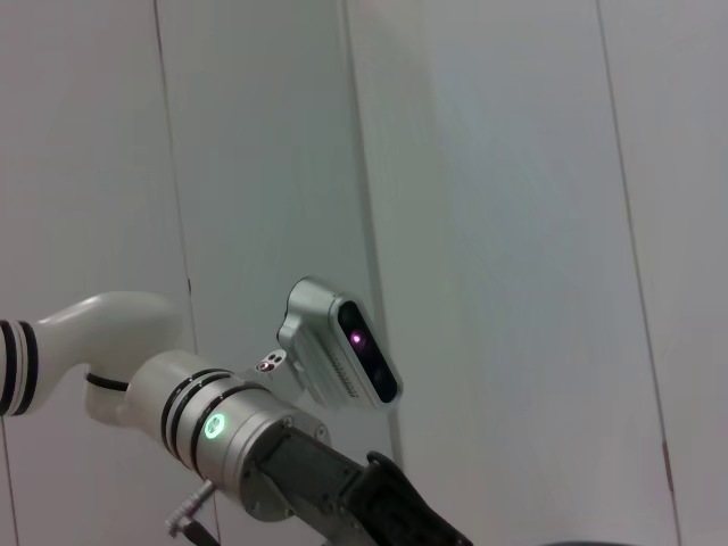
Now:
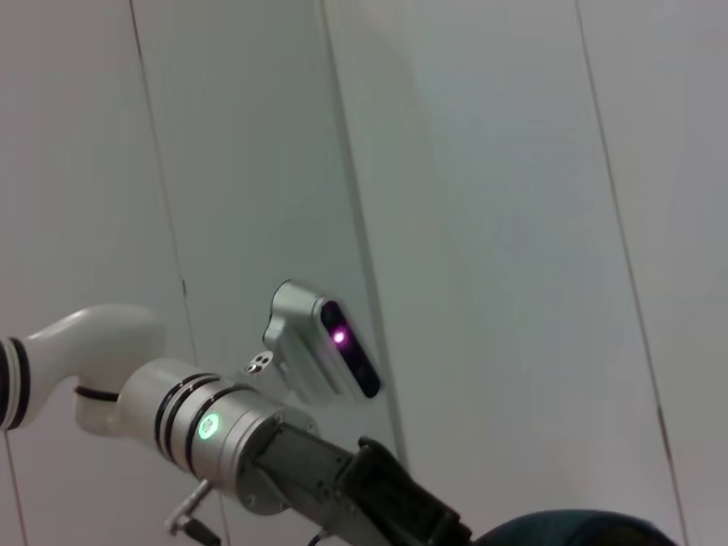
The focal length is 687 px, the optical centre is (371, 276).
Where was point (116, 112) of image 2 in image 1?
[133, 107]
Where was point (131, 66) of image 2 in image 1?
[150, 63]
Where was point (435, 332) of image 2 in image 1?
[439, 346]
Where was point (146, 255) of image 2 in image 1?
[154, 252]
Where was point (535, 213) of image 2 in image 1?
[547, 232]
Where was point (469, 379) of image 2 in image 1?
[471, 395]
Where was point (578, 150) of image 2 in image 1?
[594, 172]
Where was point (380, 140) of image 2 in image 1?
[394, 149]
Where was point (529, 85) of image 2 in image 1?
[548, 104]
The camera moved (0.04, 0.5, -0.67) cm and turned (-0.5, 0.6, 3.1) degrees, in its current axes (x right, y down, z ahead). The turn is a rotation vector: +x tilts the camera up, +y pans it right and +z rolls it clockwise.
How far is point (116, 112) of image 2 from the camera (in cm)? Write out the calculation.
In image 1: (133, 107)
Lens distortion: small
Corrected for the turn = (133, 107) rotated by (0.5, -0.6, -3.1) degrees = (115, 113)
Parallax in x = 115 − 116 = -1 px, too small to triangulate
Estimated depth ≈ 136.7 cm
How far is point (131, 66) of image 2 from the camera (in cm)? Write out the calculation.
In image 1: (150, 63)
Lens distortion: small
Corrected for the turn = (150, 63) rotated by (0.5, -0.6, -3.1) degrees = (130, 68)
Parallax in y = 68 − 66 = 2 px, too small to triangulate
Estimated depth ≈ 137.5 cm
